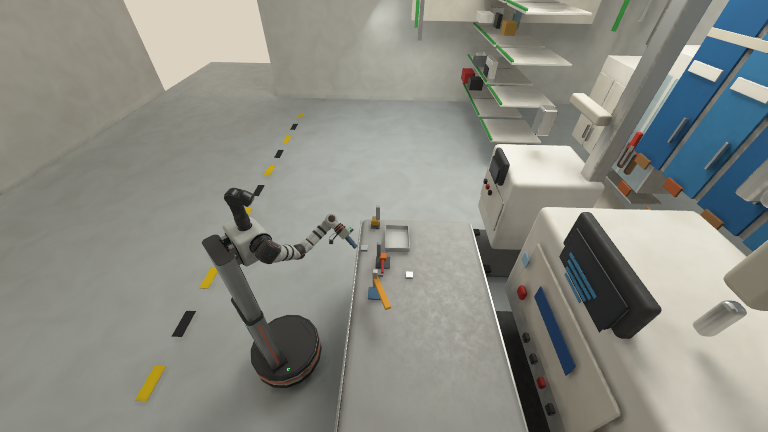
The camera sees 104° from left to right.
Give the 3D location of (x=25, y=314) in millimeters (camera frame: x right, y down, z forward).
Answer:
(-3182, 874, 2683)

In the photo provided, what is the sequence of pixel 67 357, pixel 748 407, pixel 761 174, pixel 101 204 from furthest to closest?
1. pixel 101 204
2. pixel 67 357
3. pixel 761 174
4. pixel 748 407

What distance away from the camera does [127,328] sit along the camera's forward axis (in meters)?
2.598

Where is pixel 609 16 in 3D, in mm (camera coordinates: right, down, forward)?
(4040, -3574, 5417)

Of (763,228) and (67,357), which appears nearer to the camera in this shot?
(763,228)

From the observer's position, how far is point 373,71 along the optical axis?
6.145m

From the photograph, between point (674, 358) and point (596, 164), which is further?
point (596, 164)

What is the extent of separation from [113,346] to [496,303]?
3.298 meters

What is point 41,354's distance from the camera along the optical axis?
7.959 ft

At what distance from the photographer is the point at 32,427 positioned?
2.062 m

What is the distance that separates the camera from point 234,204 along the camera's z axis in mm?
1364

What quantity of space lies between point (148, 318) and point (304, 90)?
5.209m

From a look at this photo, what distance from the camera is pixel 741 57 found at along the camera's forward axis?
2103 mm

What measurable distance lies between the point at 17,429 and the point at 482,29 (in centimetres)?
674.7

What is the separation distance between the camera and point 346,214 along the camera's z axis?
3731mm

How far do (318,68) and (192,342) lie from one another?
5.436m

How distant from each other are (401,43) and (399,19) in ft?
1.291

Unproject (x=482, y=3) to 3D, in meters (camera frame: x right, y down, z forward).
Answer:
(1.588, -3.427, 4.875)

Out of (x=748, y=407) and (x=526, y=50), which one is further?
(x=526, y=50)

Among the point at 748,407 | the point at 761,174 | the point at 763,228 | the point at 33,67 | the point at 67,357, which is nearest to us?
the point at 748,407

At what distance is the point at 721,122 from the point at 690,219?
107.2 centimetres

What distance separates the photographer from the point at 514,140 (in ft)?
13.838

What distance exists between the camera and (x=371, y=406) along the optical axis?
145.5cm
